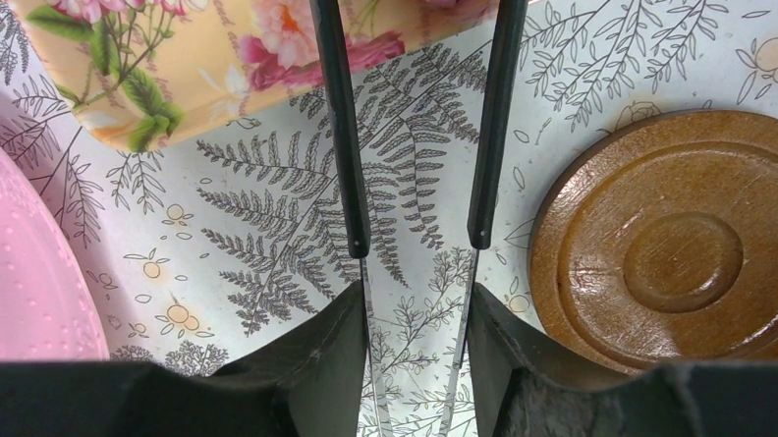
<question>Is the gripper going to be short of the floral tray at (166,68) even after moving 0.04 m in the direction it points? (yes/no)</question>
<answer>yes</answer>
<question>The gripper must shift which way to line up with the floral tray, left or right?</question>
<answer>left</answer>
